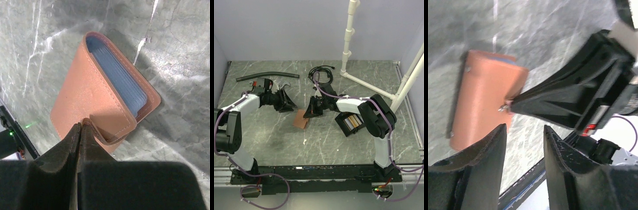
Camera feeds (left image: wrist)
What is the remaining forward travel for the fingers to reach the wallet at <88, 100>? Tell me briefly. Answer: About 14 mm along the axis.
